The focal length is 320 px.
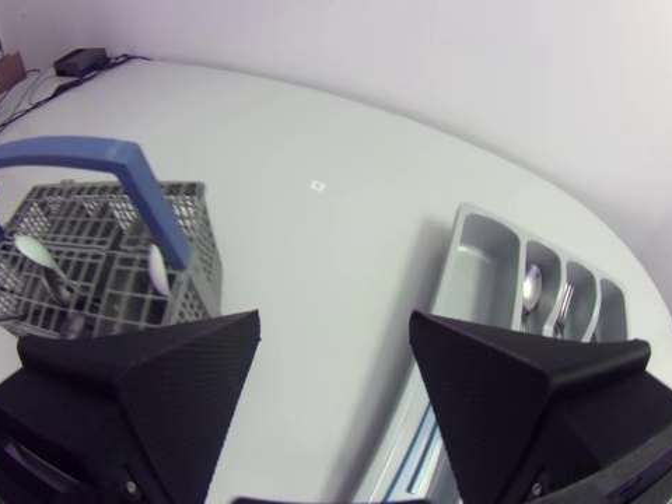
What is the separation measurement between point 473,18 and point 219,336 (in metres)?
0.56

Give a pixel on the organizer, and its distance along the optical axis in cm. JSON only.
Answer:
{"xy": [480, 259], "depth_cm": 37.5}

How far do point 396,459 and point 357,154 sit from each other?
0.41m

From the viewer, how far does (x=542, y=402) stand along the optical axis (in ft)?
0.15

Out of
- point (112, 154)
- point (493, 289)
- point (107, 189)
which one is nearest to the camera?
point (112, 154)

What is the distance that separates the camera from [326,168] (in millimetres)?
445

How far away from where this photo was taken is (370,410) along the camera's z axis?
26.3 cm

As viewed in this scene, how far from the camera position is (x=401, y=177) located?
0.45m

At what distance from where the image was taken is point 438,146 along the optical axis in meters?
0.52

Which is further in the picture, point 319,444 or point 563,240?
point 563,240

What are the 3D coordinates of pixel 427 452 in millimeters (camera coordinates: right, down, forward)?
(81, 181, 236)

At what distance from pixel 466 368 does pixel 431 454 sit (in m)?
0.23

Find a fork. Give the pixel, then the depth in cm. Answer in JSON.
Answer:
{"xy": [563, 303], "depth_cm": 32.9}

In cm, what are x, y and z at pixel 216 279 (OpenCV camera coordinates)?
(-11.2, 2.6, 28.4)

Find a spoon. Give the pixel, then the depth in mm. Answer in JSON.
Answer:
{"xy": [532, 291], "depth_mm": 330}

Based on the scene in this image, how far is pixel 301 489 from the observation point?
21.4cm

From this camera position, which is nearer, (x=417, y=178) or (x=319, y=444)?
(x=319, y=444)

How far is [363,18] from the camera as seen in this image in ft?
1.49

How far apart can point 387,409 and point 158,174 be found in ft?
1.39

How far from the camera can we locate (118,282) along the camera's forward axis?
0.18 meters
